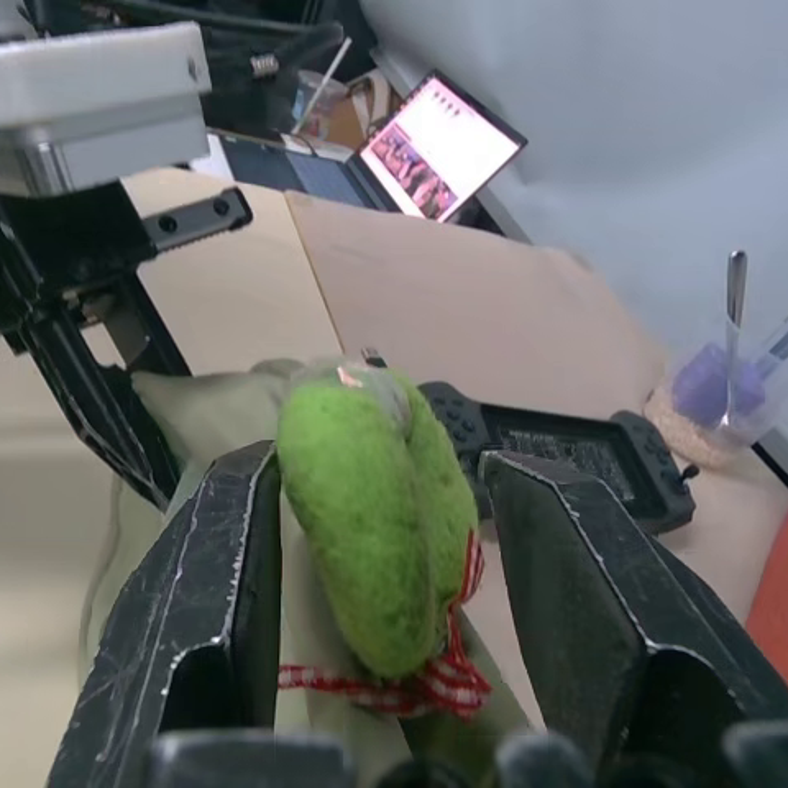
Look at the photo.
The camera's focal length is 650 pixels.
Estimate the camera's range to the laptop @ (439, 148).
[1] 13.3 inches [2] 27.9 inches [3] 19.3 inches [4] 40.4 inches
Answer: [4]
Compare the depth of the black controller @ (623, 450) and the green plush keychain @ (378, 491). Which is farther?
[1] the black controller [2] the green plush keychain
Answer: [1]
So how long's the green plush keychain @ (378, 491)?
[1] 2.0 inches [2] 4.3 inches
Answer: [1]
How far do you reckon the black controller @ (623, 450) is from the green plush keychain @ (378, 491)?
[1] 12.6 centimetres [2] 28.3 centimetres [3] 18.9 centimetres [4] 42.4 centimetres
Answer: [4]
